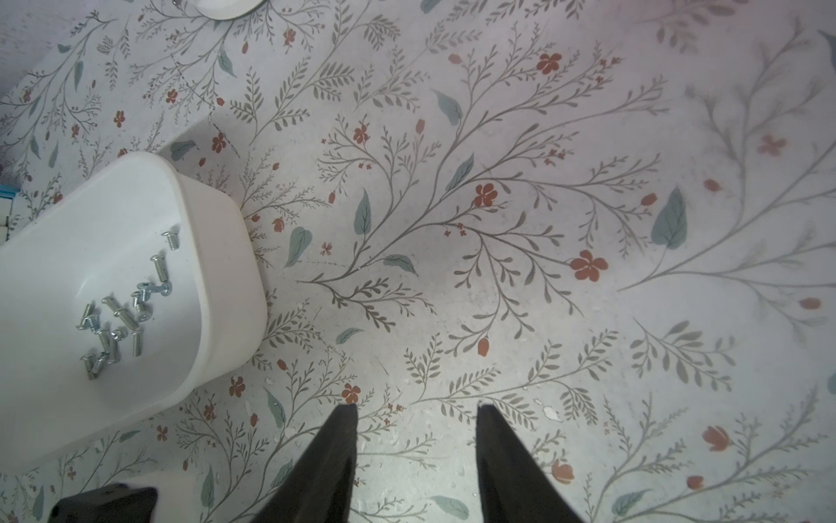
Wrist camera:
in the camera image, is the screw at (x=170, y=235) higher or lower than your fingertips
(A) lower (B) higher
(B)
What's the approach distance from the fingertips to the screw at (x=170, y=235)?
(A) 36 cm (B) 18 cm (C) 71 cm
(B)
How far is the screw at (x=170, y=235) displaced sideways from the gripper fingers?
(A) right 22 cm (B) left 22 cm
(B)
